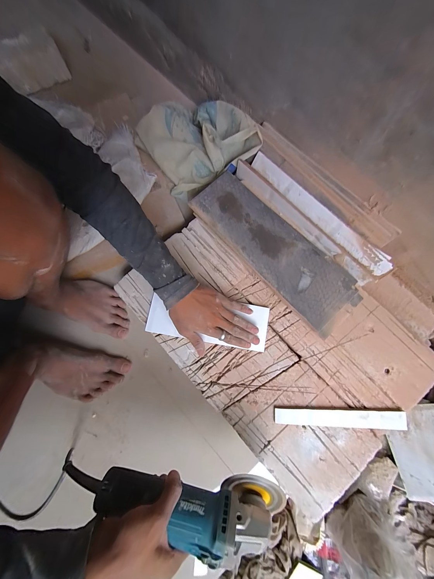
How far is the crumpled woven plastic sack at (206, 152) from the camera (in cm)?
55.7
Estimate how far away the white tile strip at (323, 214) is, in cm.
50.2
